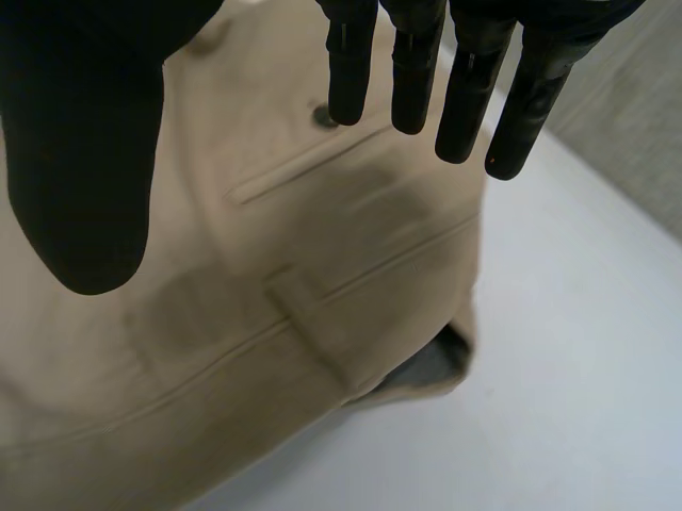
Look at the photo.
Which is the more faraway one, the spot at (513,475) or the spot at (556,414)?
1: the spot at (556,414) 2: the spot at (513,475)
1
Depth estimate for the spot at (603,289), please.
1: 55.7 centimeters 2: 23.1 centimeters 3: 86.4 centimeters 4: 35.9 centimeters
4
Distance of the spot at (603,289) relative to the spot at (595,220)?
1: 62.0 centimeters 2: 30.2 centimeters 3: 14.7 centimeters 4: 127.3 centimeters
3
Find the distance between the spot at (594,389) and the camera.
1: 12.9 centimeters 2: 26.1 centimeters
2
